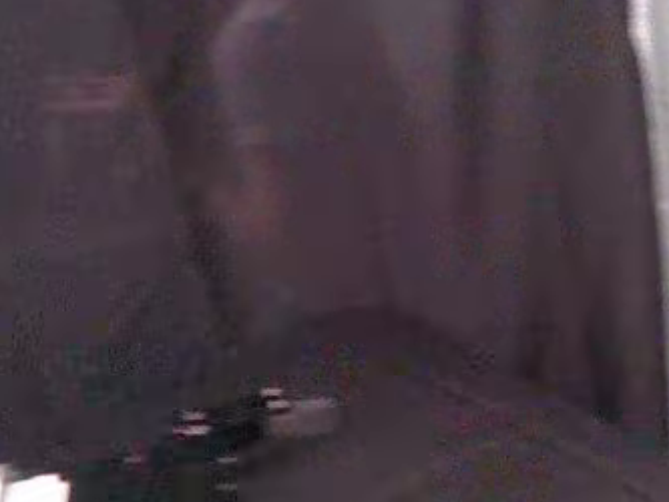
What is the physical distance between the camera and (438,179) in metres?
0.853

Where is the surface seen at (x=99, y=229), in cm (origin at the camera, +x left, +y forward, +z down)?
(22.3, 79.0, -2.0)

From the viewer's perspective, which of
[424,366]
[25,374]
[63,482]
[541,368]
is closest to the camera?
[63,482]

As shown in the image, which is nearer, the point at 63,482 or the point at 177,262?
the point at 63,482

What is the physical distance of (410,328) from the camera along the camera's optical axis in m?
0.823

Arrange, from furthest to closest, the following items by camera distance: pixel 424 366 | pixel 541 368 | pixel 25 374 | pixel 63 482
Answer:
1. pixel 541 368
2. pixel 25 374
3. pixel 424 366
4. pixel 63 482

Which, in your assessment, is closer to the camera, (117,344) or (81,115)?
(81,115)

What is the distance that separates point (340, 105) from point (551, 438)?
41.8cm

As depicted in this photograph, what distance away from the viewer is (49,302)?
2.601ft

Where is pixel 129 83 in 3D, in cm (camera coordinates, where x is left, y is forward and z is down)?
(18.9, 76.4, -15.7)

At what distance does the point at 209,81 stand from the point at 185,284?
207 mm

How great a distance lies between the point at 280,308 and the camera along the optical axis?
0.878m

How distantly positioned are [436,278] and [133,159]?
1.125 feet

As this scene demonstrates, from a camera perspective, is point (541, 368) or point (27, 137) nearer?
point (27, 137)

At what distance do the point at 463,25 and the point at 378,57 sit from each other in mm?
93

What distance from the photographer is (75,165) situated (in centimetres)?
76.6

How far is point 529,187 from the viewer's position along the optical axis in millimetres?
851

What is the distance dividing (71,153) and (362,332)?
1.085 feet

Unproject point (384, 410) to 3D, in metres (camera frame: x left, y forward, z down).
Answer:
(-0.043, 0.661, 0.133)

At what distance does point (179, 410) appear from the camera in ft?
2.424

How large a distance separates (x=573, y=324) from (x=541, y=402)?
29.9cm

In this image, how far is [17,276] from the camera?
0.778 metres

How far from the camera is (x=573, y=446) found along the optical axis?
1.793 ft
